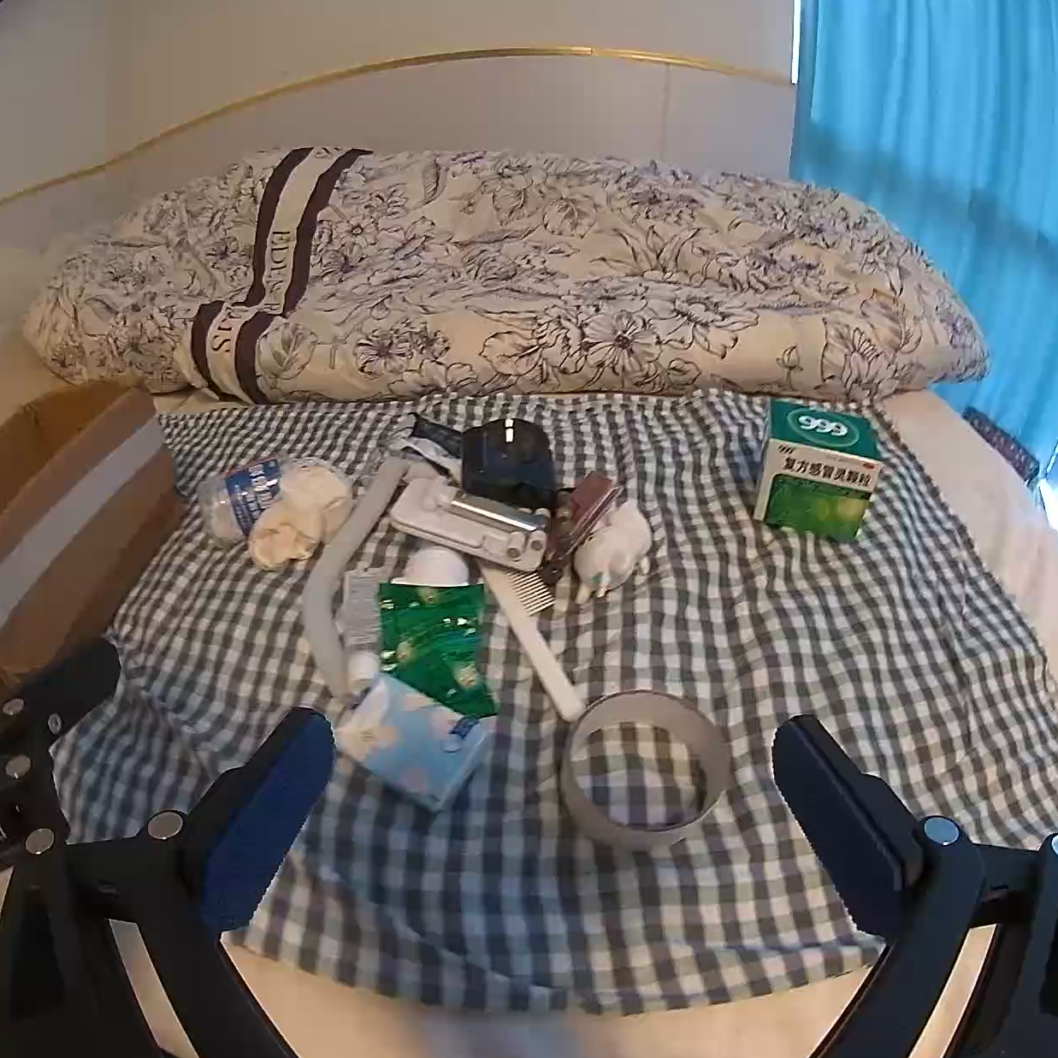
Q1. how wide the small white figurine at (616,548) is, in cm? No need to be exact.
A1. 4 centimetres

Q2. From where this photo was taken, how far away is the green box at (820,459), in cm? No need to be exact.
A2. 35 centimetres

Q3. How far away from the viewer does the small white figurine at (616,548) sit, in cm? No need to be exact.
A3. 34 centimetres

